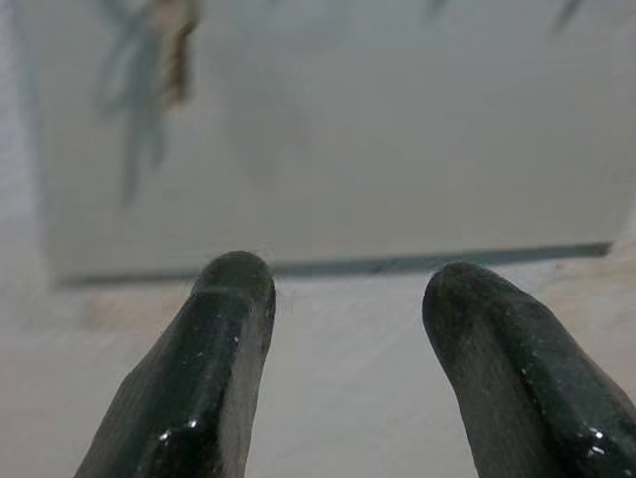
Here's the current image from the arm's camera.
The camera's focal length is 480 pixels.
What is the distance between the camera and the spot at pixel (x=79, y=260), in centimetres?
Looks like 19.4 centimetres.

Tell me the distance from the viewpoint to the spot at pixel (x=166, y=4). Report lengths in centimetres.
The depth is 16.0 centimetres.

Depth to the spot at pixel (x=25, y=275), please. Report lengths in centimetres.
The depth is 19.1 centimetres.

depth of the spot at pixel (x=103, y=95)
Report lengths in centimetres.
16.9 centimetres or so.

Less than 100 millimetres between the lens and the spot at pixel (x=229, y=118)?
No

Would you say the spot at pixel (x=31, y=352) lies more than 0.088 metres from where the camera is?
Yes

